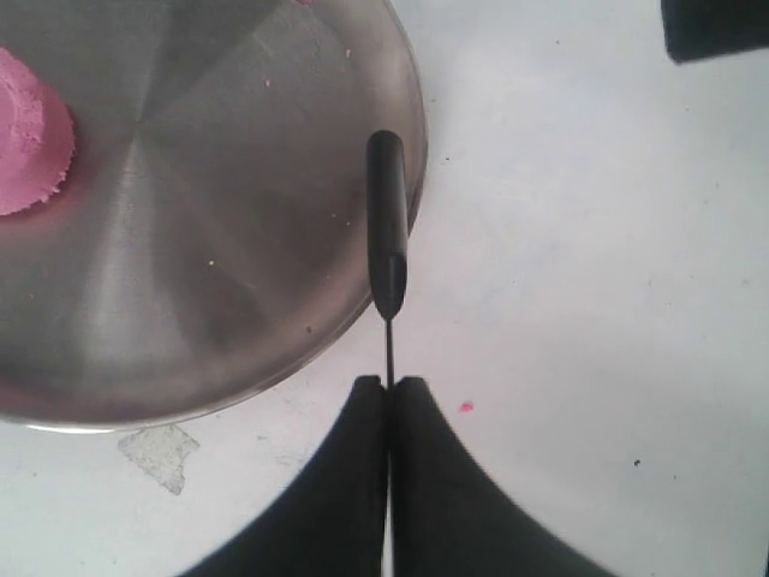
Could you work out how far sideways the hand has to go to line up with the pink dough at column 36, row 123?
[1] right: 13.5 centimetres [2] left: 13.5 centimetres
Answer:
2
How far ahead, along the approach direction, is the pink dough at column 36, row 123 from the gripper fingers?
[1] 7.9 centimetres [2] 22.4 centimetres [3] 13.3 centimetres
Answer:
3
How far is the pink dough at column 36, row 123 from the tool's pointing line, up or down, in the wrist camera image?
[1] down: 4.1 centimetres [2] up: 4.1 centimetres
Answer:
2
